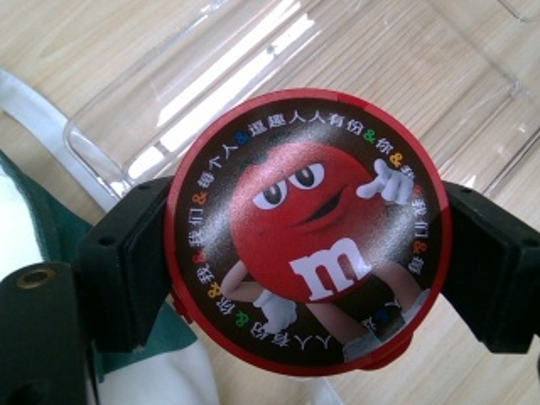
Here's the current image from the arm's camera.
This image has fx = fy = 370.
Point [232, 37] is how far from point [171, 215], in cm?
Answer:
21.8cm
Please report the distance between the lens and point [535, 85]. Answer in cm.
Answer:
27.2cm
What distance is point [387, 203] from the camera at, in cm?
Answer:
7.4cm
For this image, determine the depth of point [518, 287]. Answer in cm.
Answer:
6.8cm
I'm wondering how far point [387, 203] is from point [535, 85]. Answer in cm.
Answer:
28.0cm
